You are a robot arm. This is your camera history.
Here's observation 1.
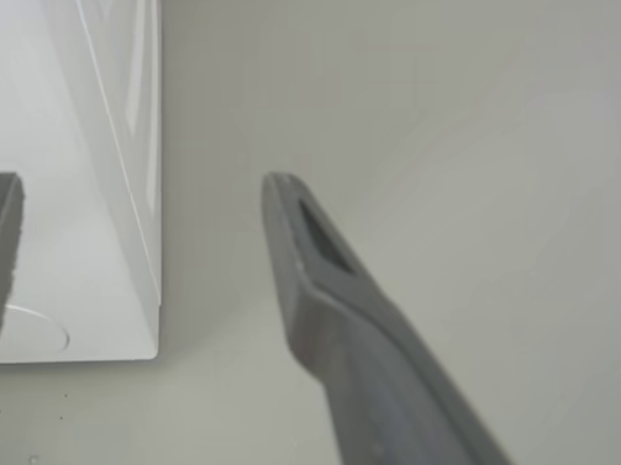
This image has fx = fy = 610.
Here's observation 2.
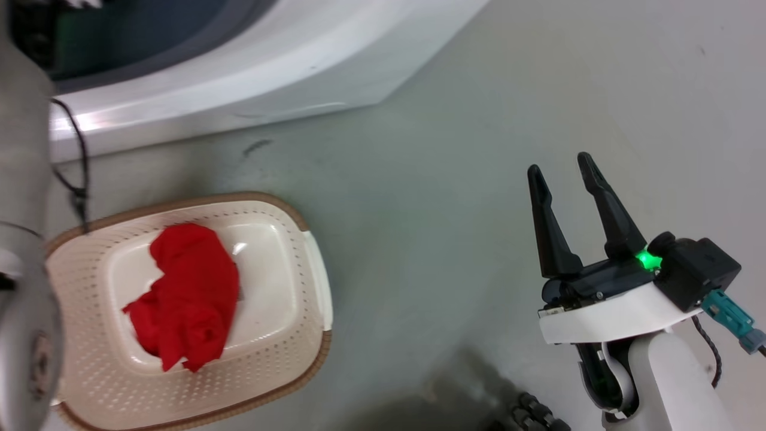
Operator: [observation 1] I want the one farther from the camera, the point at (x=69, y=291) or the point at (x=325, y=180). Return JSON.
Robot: {"value": "point at (x=325, y=180)"}
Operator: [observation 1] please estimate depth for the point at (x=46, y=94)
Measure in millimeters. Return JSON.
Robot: {"value_mm": 221}
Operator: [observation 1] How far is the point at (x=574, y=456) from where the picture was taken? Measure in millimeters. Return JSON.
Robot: {"value_mm": 478}
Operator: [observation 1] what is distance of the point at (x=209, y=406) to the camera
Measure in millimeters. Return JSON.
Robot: {"value_mm": 474}
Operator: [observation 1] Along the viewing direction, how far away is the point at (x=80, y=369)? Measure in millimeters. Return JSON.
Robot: {"value_mm": 480}
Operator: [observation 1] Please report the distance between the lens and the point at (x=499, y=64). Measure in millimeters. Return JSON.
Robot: {"value_mm": 691}
